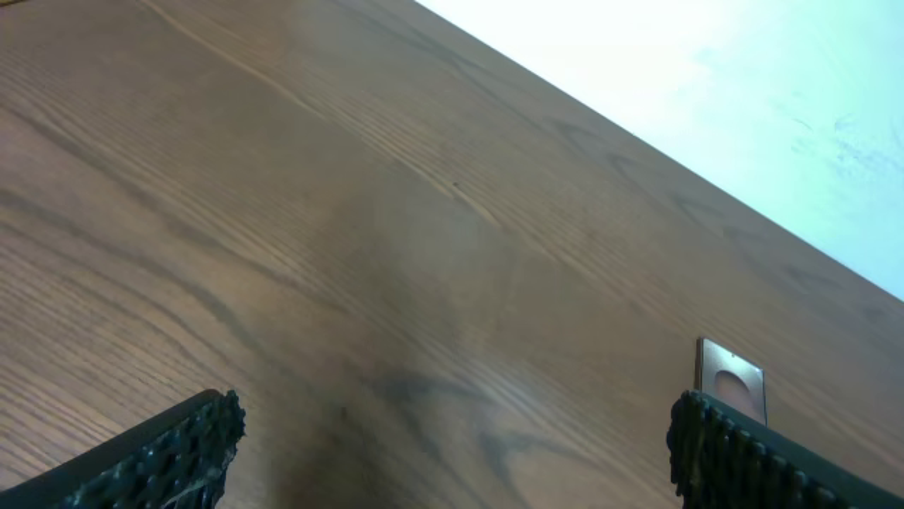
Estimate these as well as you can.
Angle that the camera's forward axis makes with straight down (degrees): 41
